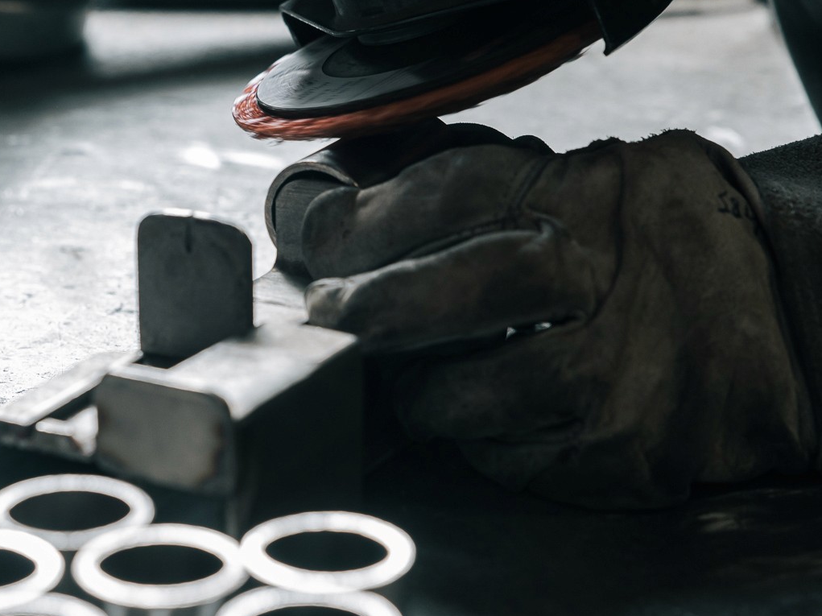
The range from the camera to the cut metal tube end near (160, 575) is 496 millimeters.
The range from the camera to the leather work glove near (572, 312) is 568 millimeters.
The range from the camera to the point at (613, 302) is 571 millimeters.
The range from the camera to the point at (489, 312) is 562 millimeters.
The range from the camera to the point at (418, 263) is 565 millimeters.
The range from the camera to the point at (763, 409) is 582 millimeters.
